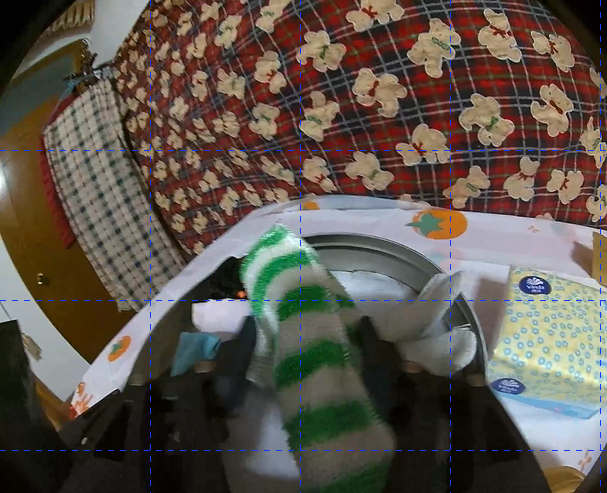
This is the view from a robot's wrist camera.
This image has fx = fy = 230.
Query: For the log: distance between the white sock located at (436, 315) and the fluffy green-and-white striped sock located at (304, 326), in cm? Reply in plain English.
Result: The distance is about 7.9cm.
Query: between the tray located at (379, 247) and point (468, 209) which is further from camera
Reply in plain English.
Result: That's point (468, 209).
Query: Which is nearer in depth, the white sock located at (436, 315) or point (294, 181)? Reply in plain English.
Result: It looks like the white sock located at (436, 315) is nearer.
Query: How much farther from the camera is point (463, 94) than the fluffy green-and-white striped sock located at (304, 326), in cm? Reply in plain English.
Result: Around 7.6cm deeper.
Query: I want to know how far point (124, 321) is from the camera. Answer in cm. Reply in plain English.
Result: It's 81.2cm away.
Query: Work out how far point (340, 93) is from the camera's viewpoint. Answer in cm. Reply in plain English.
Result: Depth: 26.4cm.
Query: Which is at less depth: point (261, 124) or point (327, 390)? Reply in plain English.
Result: That would be point (327, 390).
